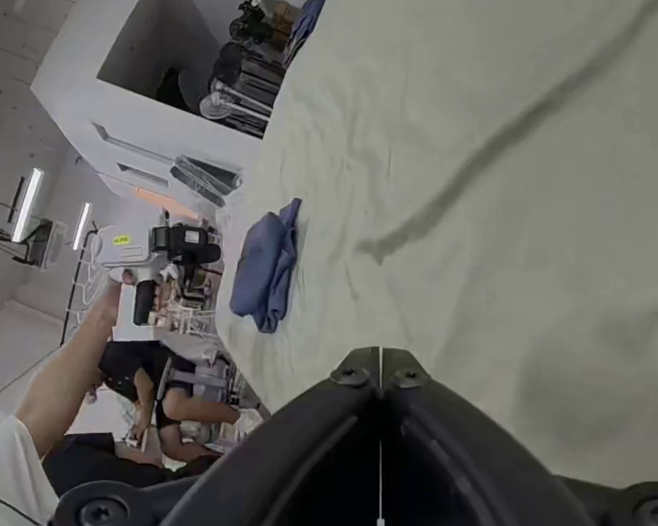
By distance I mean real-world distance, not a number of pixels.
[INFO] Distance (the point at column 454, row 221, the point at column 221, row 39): 250.0 in
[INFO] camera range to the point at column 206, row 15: 191.6 in
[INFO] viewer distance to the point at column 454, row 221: 9.1 in
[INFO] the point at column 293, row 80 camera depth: 39.7 in
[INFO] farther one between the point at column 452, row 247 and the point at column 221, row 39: the point at column 221, row 39
